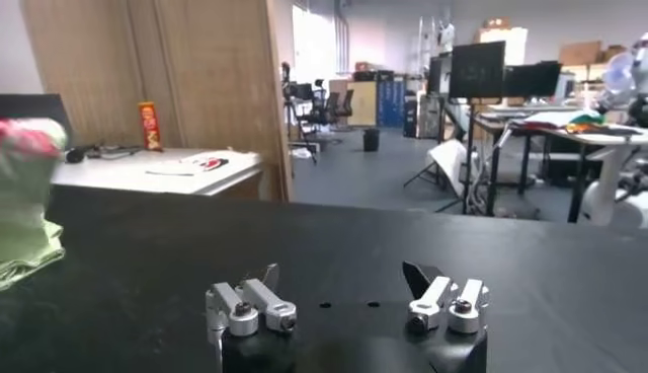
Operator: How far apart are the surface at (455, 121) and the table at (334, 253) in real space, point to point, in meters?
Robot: about 3.536 meters
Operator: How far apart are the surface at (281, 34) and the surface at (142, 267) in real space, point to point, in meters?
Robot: about 6.894 meters
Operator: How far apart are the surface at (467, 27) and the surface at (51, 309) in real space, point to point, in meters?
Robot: about 7.503 meters
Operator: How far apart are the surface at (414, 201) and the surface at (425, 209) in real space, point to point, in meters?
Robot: about 0.226 meters
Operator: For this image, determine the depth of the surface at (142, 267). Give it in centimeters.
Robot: about 49.2 centimeters
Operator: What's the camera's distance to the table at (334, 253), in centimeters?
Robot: about 50.8 centimeters
